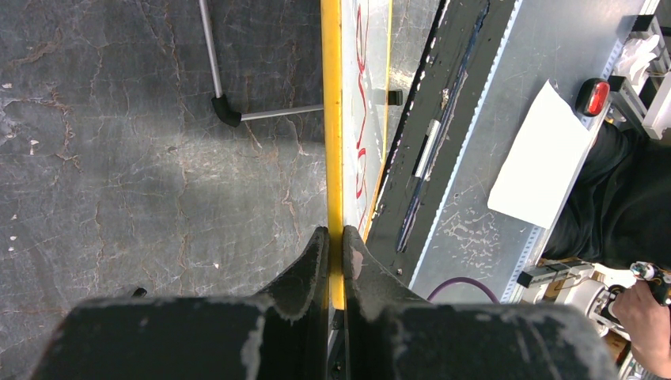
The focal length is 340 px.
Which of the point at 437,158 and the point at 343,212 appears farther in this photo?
the point at 437,158

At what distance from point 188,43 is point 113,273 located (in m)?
0.171

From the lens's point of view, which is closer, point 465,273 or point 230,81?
point 230,81

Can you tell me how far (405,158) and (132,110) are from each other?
271mm

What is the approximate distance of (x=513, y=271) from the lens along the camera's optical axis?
70.7 centimetres

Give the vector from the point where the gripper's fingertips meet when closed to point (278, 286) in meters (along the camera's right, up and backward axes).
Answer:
(-0.014, -0.005, 0.065)

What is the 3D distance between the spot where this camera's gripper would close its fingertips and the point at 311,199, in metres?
0.183

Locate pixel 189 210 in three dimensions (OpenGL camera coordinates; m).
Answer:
(-0.117, -0.015, -0.264)

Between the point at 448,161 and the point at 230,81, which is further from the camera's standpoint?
the point at 448,161

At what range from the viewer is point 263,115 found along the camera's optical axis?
10.45 inches

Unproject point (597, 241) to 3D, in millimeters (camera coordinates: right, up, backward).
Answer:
(724, -143, -956)

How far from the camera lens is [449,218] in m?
0.483

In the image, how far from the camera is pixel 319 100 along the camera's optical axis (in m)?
0.299

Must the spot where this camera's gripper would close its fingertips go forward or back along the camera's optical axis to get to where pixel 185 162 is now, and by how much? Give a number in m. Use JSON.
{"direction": "forward", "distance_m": 0.100}

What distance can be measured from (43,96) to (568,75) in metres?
0.661

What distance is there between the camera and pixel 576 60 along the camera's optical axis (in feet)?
1.796

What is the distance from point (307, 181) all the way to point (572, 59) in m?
0.499

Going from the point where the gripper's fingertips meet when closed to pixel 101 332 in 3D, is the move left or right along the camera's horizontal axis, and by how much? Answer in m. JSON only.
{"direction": "left", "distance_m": 0.021}

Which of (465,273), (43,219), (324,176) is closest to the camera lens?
(43,219)

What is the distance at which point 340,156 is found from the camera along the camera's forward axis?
0.392 ft

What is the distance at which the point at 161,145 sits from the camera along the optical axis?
0.235 metres

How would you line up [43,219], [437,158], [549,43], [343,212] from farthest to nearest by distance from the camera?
1. [549,43]
2. [437,158]
3. [43,219]
4. [343,212]

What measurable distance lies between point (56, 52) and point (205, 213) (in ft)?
0.446

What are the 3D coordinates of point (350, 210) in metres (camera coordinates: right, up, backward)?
(0.004, -0.009, -0.150)

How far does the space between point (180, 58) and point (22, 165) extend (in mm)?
110

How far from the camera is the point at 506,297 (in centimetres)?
73.4

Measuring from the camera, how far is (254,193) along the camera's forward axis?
0.292 metres
